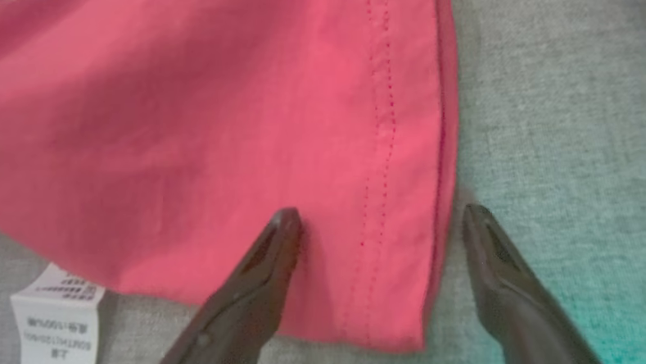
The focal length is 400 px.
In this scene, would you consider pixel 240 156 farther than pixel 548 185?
Yes

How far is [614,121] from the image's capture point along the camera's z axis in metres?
0.09

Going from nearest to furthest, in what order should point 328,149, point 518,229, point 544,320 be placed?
point 544,320 < point 518,229 < point 328,149

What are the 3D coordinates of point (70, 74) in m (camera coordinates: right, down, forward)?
(-0.065, -0.028, 0.112)

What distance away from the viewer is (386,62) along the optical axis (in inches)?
4.04

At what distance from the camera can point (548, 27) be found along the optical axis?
0.10 meters

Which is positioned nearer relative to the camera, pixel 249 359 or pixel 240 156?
pixel 249 359

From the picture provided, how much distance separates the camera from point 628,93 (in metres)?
0.09

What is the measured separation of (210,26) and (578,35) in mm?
101

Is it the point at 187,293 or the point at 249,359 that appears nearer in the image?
the point at 249,359

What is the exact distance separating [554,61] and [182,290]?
115mm

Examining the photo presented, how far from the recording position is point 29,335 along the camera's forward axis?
12.5 centimetres

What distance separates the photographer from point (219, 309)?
0.08m

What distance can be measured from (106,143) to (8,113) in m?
0.02

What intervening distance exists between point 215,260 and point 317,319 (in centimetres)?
3.2

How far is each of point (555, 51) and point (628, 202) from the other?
4.4cm

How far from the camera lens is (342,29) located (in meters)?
0.11

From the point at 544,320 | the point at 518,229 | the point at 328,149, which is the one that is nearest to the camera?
the point at 544,320

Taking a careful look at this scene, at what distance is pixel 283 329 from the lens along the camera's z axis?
0.10m

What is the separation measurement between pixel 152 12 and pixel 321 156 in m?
0.06

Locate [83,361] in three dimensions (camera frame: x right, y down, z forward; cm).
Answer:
(-6.5, 4.9, 11.7)

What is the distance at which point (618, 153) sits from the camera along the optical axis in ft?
0.28

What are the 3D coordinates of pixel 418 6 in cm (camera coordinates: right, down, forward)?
(2.4, -4.5, 10.1)
